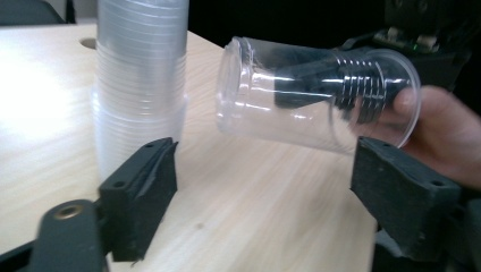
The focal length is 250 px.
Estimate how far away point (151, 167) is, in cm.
7.9
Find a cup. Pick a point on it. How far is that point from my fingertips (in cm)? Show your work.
Where the fingertips would meet: pixel (261, 152), depth ≈ 11.4 cm
Cup: pixel (306, 96), depth ≈ 12.9 cm
Ahead = object depth − fingertip depth = 12.9 − 11.4 = 1.5 cm
Right of the fingertips ≈ 2.5 cm
Down from the fingertips ≈ -2.8 cm
Straight-line distance = √(ahead² + right² + down²) = √(1.5² + 2.5² + (-2.8)²) = 4.0 cm
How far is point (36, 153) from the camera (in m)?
0.232
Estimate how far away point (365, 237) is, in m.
0.268
